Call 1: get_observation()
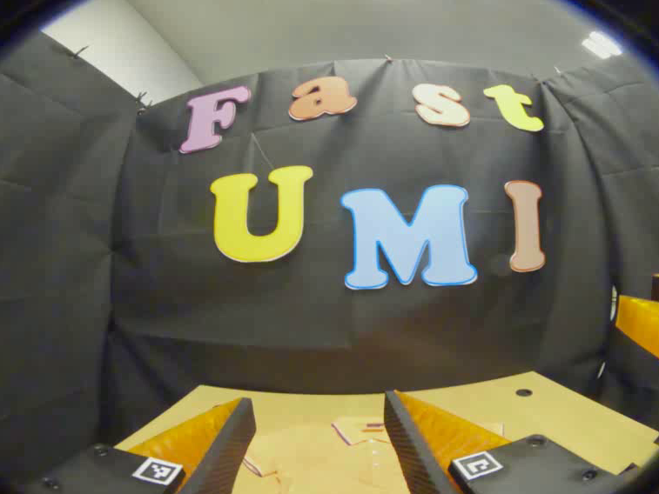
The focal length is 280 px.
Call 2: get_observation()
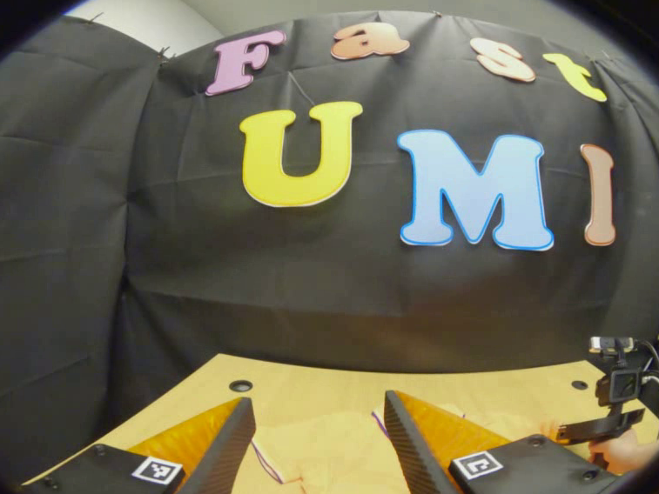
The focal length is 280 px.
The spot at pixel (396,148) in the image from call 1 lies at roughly 936 mm from the camera.
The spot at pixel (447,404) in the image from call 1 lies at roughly 615 mm from the camera.
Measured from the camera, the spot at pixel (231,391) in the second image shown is 540 mm away.
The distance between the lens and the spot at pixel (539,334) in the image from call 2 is 570 mm.
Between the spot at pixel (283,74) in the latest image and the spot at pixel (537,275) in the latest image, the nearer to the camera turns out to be the spot at pixel (537,275) in the latest image.
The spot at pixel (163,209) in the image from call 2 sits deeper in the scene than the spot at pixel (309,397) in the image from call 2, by 273 mm.
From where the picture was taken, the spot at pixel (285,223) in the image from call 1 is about 920 mm away.
